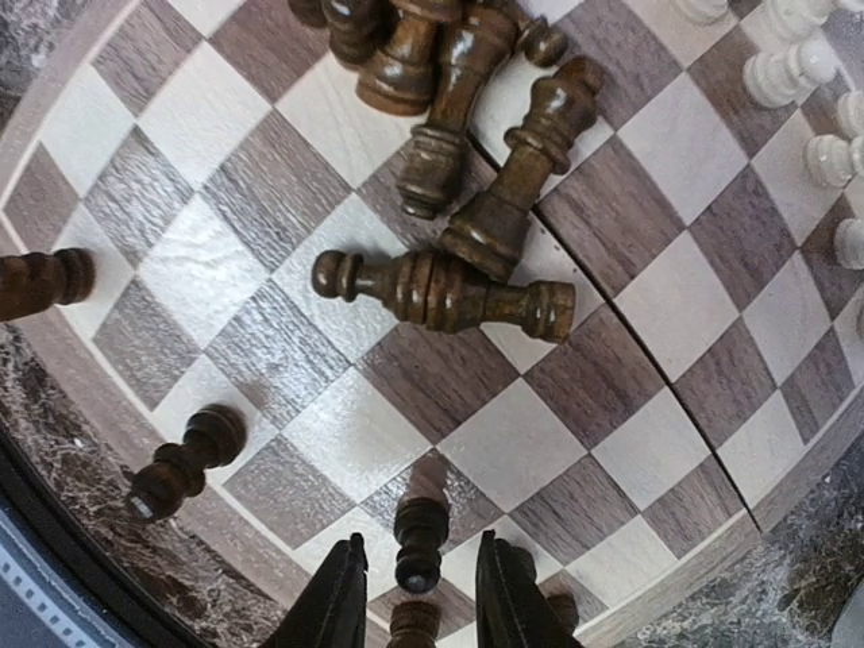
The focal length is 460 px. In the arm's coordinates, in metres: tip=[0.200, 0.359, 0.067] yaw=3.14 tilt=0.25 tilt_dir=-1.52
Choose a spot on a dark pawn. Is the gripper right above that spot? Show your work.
Dark pawn: pixel (421, 527)
Where the gripper would land: (422, 498)
Gap right in the image ≈ 0.000 m
Gap up in the image ≈ -0.006 m
Image right, in the arm's axes = (cos(yaw), sin(yaw)) = (cos(3.14), sin(3.14)) = (-1.000, 0.002)
Image up, in the arm's axes = (-sin(yaw), cos(yaw)) = (-0.002, -1.000)
Move = gap right · image right + gap up · image up = 0.000 · (-1.000, 0.002) + (-0.006) · (-0.002, -1.000) = (0.000, 0.006) m
Target = tip + move = (0.200, 0.359) + (0.000, 0.006) = (0.200, 0.365) m
Distance to move = √(0.000² + 0.006²) = 0.006 m
Lined up (within 0.02 m)? 0.006 < 0.02, so yes
